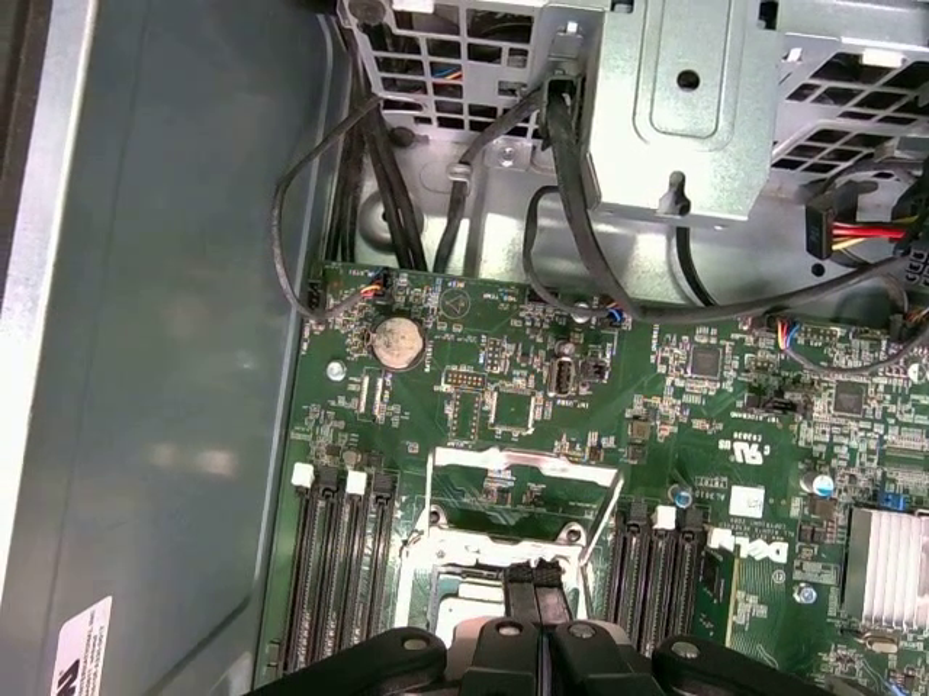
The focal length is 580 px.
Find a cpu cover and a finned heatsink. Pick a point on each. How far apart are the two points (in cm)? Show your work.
Cpu cover: at (530, 461), depth ~ 22.6 cm
Finned heatsink: at (886, 566), depth ~ 21.7 cm
Gap in the image plane ~ 14.1 cm
Depth gap = 22.6 - 21.7 = 0.9 cm
Straight-line distance = sqrt(gap in the image plane**2 + depth gap**2) = sqrt(14.1**2 + 0.9**2) = 14.1 cm
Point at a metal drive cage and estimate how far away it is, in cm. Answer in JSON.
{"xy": [697, 102], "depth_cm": 15.0}
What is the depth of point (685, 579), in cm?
22.1
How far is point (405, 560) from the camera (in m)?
0.23
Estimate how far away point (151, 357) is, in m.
0.13
